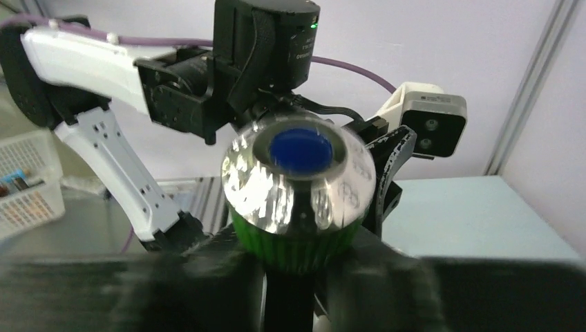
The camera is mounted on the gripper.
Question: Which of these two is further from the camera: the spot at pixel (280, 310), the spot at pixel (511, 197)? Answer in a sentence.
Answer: It would be the spot at pixel (511, 197).

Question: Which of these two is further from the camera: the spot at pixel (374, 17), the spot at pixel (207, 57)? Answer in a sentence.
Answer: It would be the spot at pixel (374, 17).

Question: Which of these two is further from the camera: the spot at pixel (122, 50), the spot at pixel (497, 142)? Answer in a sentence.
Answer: It would be the spot at pixel (497, 142).

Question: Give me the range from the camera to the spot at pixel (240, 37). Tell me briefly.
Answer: 0.198 m, roughly.

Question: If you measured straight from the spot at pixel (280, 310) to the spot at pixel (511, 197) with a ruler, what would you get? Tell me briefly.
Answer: Best guess: 0.811 m.

